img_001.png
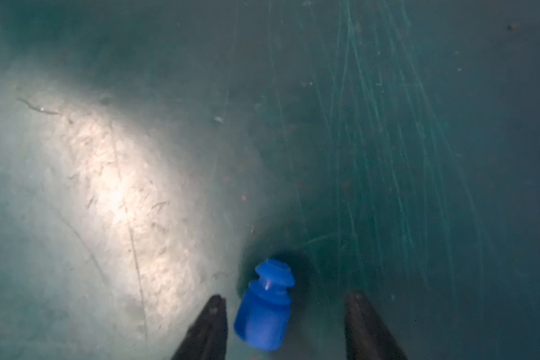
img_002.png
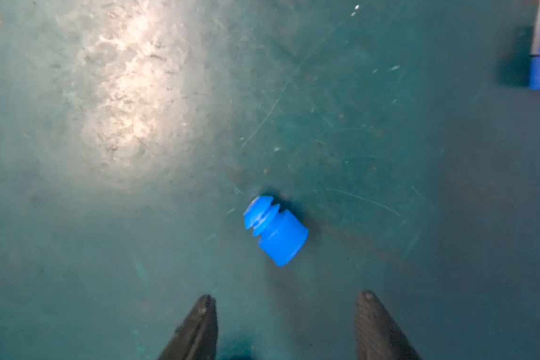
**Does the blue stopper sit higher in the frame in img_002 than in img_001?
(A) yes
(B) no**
A

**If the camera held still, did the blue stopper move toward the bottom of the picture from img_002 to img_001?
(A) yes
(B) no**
A

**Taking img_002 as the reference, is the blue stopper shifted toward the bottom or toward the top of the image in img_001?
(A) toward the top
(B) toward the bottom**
B

